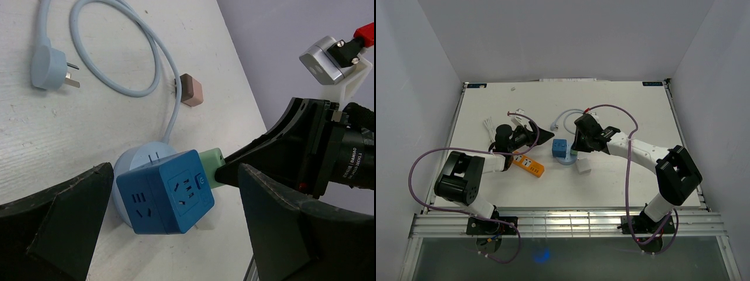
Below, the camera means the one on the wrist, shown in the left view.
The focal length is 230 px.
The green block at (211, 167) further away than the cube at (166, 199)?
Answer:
Yes
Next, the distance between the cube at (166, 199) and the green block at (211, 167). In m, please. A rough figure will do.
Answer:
0.09 meters
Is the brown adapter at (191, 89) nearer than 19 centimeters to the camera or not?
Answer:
No
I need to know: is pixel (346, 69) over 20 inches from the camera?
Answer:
No
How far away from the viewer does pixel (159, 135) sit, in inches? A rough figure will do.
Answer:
13 inches
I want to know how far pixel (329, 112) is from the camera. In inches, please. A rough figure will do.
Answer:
8 inches
